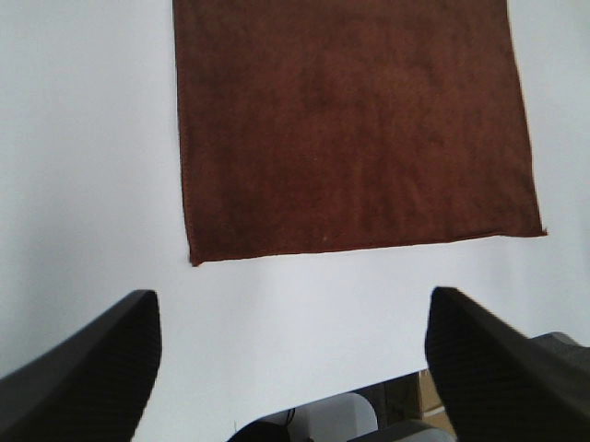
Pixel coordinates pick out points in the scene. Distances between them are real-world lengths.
point (128, 49) distance from point (560, 420): 27.0 cm
depth reading for point (488, 48): 43.2 cm
3D distance between point (435, 165) and point (371, 110): 7.5 cm
point (560, 420) or point (562, 247) in front: point (560, 420)
point (435, 165) distance from lens: 37.5 cm
point (128, 49) depth value: 26.7 cm
point (562, 247) to point (278, 348) dist: 32.0 cm
